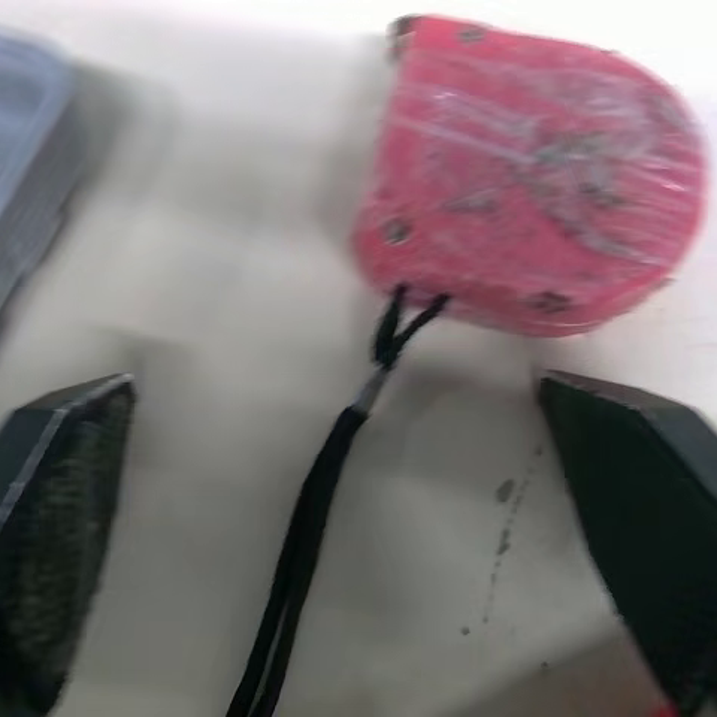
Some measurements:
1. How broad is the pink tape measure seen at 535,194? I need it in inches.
Approx. 2.1 inches
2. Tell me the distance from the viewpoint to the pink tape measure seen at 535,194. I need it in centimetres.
Approx. 9.9 centimetres
